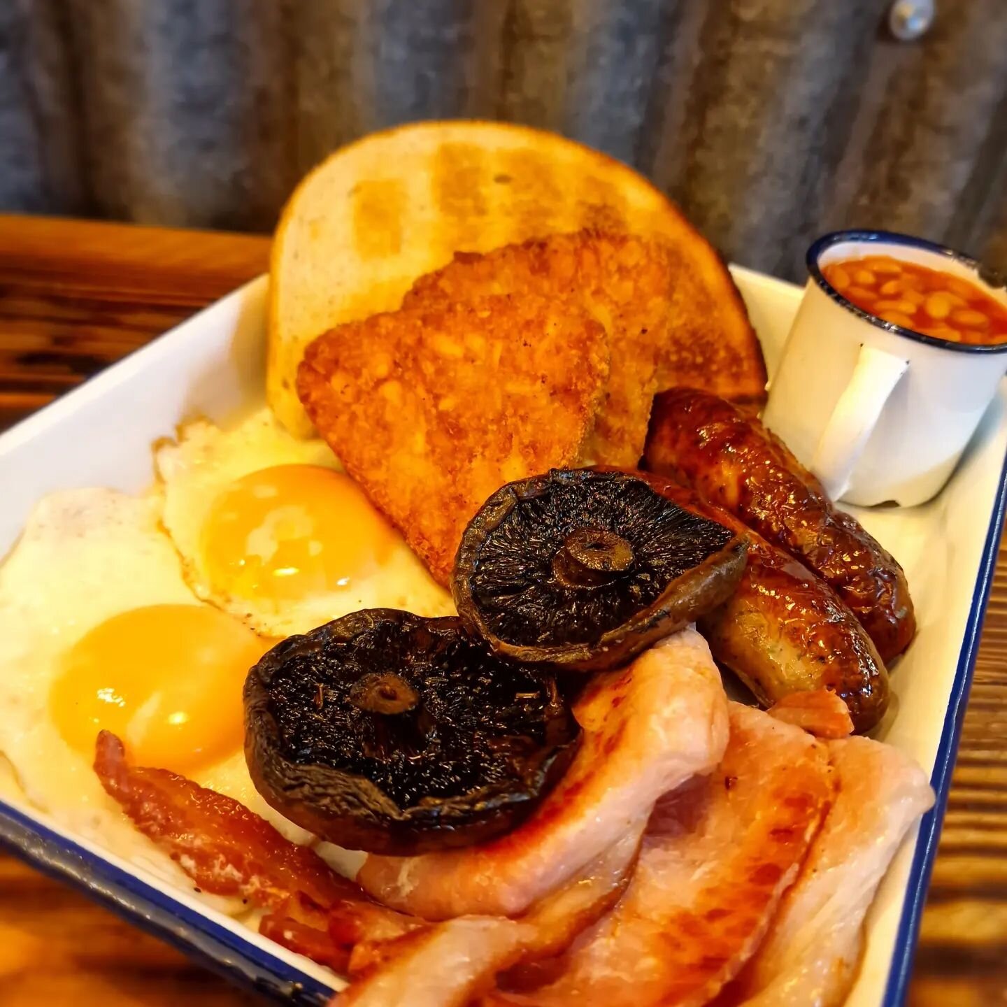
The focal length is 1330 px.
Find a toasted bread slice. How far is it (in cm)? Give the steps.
Pixel: (476, 210)
Opposite edges: (279, 226), (718, 258)
Size in the image = √((718 − 279)² + (258 − 226)²) = 440 px
Actual size ≈ 11.5 cm
Depth = focal length × actual size ÷ size in the image = 1330 × 11.5 ÷ 440 = 34.8 cm
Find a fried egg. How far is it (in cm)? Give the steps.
Pixel: (282, 530)
Opposite edges: (155, 453), (445, 615)
Size in the image = √((445 − 155)² + (615 − 453)²) = 332 px
Actual size ≈ 7.6 cm
Depth = focal length × actual size ÷ size in the image = 1330 × 7.6 ÷ 332 = 30.4 cm
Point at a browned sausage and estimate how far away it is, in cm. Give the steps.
Pixel: (780, 505)
Opposite edges: (658, 397), (915, 626)
Size in the image = √((915 − 658)² + (626 − 397)²) = 344 px
Actual size ≈ 7.6 cm
Depth = focal length × actual size ÷ size in the image = 1330 × 7.6 ÷ 344 = 29.4 cm
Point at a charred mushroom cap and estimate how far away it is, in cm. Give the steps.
Pixel: (402, 735)
Opposite edges: (245, 720), (574, 750)
Size in the image = √((574 − 245)² + (750 − 720)²) = 330 px
Actual size ≈ 6.0 cm
Depth = focal length × actual size ÷ size in the image = 1330 × 6.0 ÷ 330 = 24.2 cm
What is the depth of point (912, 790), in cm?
23.6
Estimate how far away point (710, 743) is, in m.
0.237
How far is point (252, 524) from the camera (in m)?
0.304
